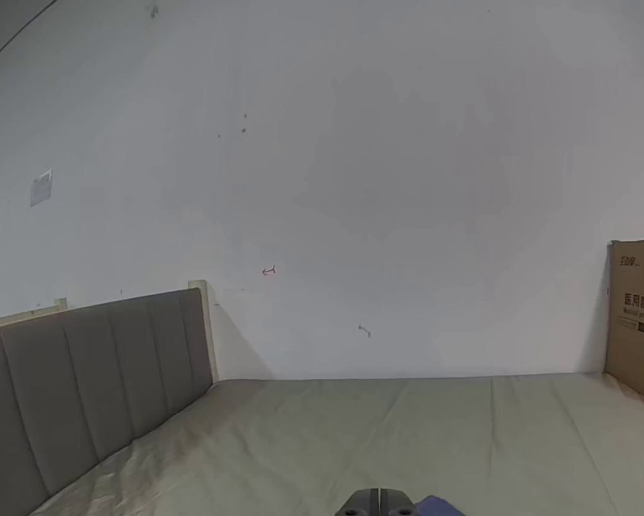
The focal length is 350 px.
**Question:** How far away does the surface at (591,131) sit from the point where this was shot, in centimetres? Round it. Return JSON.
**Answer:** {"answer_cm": 97}

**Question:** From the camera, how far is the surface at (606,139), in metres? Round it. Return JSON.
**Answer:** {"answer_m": 0.95}

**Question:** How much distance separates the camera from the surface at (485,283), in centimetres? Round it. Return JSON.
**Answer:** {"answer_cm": 106}

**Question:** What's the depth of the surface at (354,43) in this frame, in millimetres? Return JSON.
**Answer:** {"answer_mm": 1177}

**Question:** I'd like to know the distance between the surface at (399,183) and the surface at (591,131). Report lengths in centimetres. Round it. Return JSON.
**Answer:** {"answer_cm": 76}

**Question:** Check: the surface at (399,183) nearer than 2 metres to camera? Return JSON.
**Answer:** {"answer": true}

